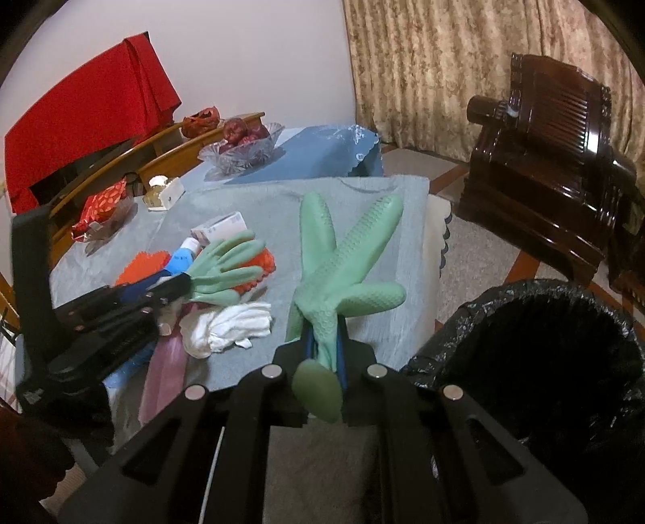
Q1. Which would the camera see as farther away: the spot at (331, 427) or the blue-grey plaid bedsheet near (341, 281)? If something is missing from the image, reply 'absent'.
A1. absent

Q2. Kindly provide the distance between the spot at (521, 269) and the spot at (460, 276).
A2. around 12.3 inches

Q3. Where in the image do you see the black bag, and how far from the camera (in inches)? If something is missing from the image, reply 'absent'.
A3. (524, 343), 8.0 inches

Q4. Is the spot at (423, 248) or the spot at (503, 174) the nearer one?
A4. the spot at (423, 248)

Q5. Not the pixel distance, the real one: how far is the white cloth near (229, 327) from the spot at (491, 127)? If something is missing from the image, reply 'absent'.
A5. around 48.1 inches

